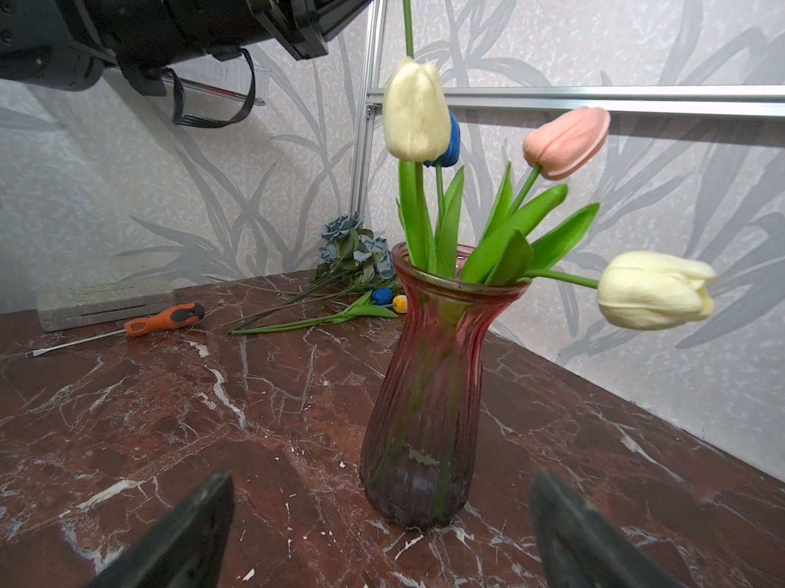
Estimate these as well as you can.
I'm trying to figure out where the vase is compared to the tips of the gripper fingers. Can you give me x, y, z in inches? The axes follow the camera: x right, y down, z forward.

1.2, 2.4, 6.3

